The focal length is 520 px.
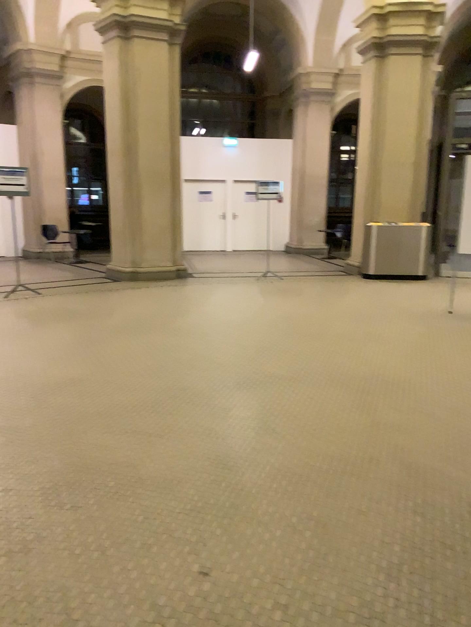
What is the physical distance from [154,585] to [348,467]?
1236 mm

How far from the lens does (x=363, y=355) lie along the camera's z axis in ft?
15.4

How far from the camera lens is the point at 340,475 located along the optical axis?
8.66 ft

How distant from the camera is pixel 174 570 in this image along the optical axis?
193cm

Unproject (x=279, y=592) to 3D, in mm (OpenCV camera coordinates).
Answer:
(159, 1011, 1834)

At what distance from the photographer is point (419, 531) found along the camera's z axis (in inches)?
86.1

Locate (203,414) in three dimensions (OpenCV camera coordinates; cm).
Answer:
(-20, 70, 339)

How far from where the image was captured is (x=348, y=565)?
6.47ft

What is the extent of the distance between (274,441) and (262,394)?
739 millimetres

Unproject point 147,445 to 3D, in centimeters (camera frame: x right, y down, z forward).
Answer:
(-49, 78, 292)

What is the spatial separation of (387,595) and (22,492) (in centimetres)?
166

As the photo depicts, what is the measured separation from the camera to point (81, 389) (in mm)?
3775

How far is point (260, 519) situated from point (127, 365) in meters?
2.35

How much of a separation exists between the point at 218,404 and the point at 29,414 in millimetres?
1228

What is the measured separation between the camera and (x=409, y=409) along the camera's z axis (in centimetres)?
351

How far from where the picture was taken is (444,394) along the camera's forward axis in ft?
12.4

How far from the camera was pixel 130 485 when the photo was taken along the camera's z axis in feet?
8.25

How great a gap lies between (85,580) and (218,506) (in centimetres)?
66
